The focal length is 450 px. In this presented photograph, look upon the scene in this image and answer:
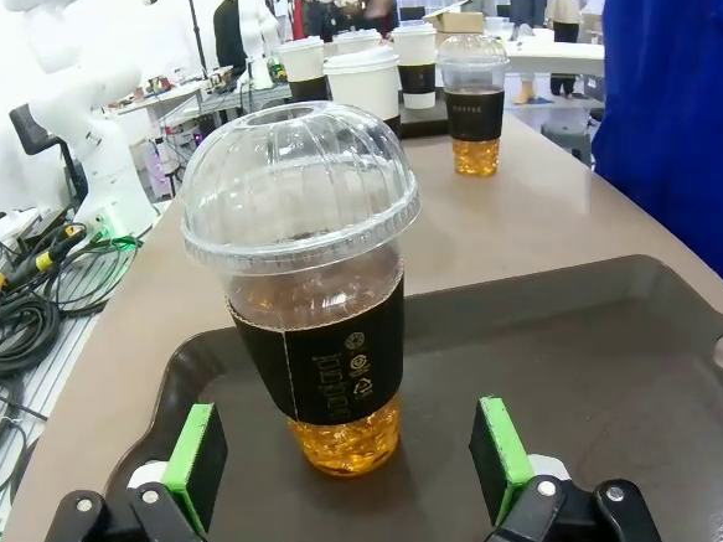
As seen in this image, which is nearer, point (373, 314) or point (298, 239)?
point (298, 239)

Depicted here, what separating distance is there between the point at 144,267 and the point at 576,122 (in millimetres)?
4138

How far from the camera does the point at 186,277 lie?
437 mm

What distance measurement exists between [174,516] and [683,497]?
244 mm

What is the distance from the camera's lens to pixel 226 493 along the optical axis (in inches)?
8.74

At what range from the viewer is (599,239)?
40.3 cm

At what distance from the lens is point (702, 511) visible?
0.536 ft

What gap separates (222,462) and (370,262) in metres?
0.081

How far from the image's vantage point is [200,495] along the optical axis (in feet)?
0.336

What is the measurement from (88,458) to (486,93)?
531 mm

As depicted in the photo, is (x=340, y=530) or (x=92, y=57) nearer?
(x=340, y=530)

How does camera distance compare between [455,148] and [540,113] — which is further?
[540,113]

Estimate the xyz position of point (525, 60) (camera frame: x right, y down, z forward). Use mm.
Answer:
(730, -944, 1768)

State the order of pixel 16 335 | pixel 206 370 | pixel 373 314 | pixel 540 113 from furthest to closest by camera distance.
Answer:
1. pixel 540 113
2. pixel 16 335
3. pixel 206 370
4. pixel 373 314

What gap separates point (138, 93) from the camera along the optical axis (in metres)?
2.177

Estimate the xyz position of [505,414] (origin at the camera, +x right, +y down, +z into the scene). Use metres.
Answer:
(0.041, 0.040, 0.118)

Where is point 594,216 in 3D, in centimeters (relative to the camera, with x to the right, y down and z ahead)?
(25.4, -6.1, 44.4)

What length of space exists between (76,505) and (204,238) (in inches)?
3.54

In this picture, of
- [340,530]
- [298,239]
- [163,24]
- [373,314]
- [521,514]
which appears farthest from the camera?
[163,24]

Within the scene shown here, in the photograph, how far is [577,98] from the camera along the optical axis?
4462 mm

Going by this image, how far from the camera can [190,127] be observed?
279.3 cm

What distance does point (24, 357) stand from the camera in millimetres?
548

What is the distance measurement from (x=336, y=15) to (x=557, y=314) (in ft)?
8.912
